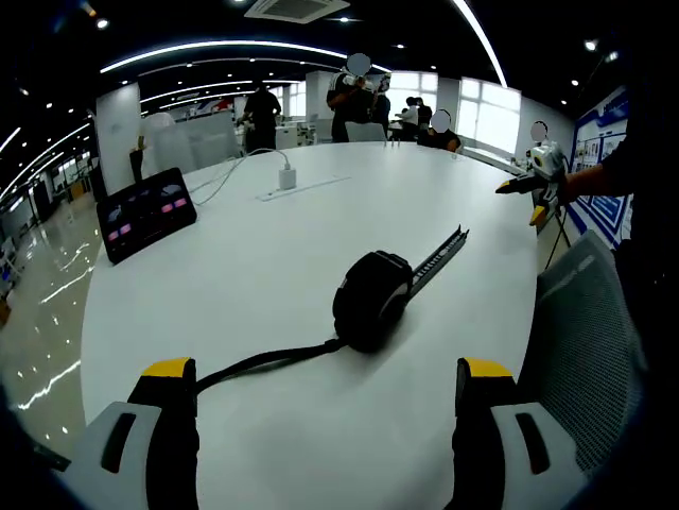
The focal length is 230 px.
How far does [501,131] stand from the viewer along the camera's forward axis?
3071 millimetres

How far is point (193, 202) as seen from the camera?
0.508 m

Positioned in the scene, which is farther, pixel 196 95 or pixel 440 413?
pixel 196 95

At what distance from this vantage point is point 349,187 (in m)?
0.606

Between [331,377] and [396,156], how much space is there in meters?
1.145

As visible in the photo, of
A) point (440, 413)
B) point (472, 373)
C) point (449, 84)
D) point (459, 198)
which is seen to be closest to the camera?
point (472, 373)

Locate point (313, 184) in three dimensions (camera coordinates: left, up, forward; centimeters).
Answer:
(6.0, 21.5, 61.8)

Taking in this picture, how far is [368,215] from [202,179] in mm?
668

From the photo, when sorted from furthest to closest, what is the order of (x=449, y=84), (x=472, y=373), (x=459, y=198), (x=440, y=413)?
(x=449, y=84)
(x=459, y=198)
(x=440, y=413)
(x=472, y=373)

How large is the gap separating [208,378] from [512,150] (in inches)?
207.47

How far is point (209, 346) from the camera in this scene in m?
0.206

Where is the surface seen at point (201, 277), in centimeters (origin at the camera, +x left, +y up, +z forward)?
(19.8, -2.8, 29.2)

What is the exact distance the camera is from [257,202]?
512 millimetres

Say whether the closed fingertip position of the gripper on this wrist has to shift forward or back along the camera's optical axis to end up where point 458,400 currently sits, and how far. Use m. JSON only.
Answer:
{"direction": "back", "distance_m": 0.032}

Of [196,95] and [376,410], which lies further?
[196,95]

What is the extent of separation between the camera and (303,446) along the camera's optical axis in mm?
134

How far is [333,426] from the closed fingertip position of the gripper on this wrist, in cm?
8.9

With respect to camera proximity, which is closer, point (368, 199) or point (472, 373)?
point (472, 373)

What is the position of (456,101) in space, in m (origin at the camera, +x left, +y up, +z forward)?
(-2.668, 3.433, 3.444)

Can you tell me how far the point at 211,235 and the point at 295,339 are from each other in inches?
11.31

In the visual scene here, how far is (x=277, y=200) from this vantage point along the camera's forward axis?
1.708ft

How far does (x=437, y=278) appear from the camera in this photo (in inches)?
12.23

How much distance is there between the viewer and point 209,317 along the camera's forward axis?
0.782 feet

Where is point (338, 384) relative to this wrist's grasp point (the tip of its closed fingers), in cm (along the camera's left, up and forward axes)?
(-0.1, -5.6, 6.9)

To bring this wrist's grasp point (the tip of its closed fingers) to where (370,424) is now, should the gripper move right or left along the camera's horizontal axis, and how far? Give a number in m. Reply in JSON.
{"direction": "right", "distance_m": 0.028}

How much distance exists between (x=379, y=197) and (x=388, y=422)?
0.508 meters

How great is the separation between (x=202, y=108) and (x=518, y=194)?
7.143 m
